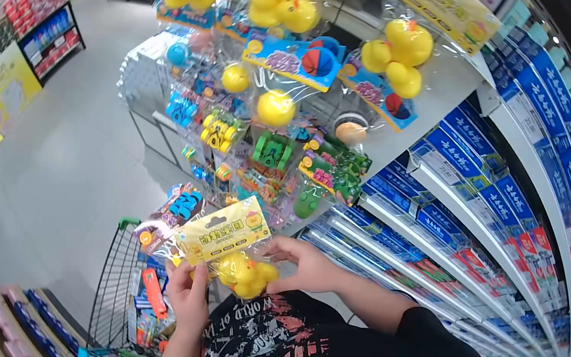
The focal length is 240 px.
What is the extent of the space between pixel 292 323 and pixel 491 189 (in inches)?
19.56

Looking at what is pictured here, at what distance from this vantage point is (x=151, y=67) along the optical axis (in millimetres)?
677

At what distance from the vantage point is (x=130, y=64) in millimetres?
740

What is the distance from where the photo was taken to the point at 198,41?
38.7cm

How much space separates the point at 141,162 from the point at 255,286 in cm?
160.8

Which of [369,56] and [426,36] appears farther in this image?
[369,56]

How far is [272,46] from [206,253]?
0.30 meters

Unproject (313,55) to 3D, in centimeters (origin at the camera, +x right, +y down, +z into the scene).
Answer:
(3.8, -16.3, 27.9)

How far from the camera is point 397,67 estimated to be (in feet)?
0.78

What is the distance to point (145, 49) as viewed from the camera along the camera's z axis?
0.64 meters

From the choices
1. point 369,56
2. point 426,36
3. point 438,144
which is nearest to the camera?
point 426,36

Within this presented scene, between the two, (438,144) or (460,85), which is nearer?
(460,85)

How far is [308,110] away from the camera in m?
0.45

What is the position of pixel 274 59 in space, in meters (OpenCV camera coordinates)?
(-0.013, -0.164, 0.292)

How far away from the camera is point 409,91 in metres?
0.25

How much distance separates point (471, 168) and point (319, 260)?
1.198 feet

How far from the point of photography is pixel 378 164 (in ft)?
1.47

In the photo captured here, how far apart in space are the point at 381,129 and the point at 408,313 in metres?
0.34

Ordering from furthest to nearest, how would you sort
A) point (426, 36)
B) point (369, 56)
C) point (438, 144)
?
1. point (438, 144)
2. point (369, 56)
3. point (426, 36)

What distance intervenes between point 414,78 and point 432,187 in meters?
0.31

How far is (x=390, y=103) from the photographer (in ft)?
0.99

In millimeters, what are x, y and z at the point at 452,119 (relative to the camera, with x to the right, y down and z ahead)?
(326, -122, 363)
